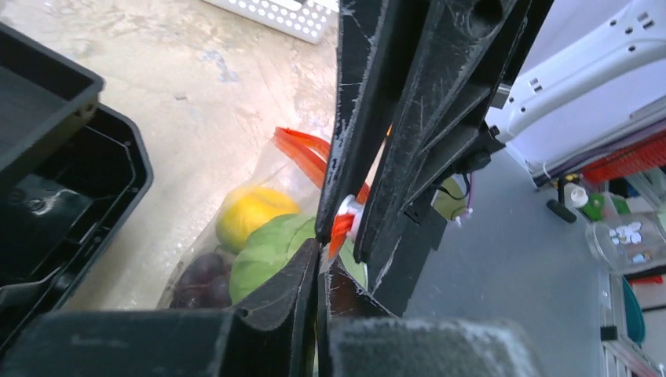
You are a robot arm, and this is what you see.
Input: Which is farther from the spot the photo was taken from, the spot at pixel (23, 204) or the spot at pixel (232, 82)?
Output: spot at pixel (232, 82)
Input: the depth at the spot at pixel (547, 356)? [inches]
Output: 20.4
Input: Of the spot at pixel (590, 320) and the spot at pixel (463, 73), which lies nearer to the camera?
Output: spot at pixel (463, 73)
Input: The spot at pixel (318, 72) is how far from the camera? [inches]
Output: 21.6
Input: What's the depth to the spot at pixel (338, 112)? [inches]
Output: 4.1
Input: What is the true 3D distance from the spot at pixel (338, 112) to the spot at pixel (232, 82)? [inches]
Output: 15.4
